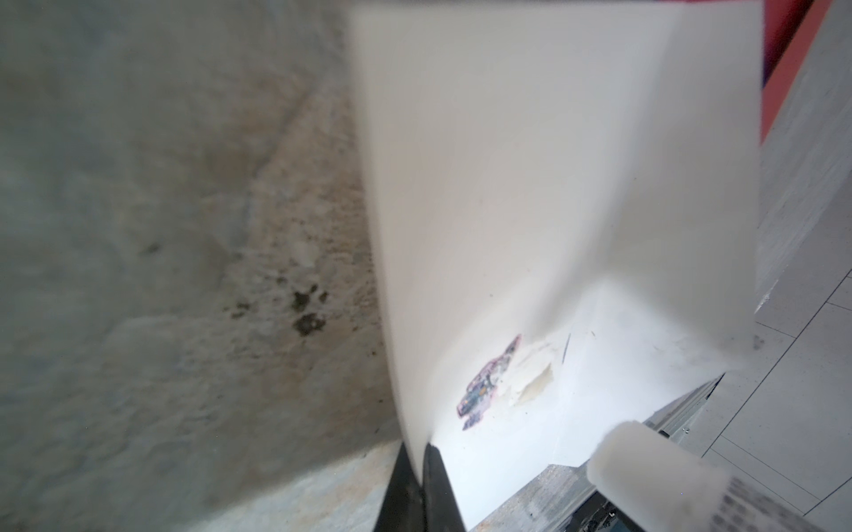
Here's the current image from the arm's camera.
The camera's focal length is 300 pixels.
Operator: If you stood where the camera is, facing the same way, which way, right or left, would you turn your head to look straight at the white glue stick tube near (672, 494)?
A: left
B: right
Robot: B
Operator: If the white glue stick tube near (672, 494) got shoved away from the small purple sticker near (475, 403), would it move to the right from the camera's view?
A: no
B: yes
Robot: B
Operator: If the camera moved only as far as the small purple sticker near (475, 403) is away, would it still fall short of the white glue stick tube near (672, 494)?
A: yes
B: no
Robot: B
Operator: Suppose a sound pulse were emitted from the camera. Which would it hit sooner, the small purple sticker near (475, 403) or the white glue stick tube near (672, 494)?
A: the white glue stick tube
B: the small purple sticker
Robot: A
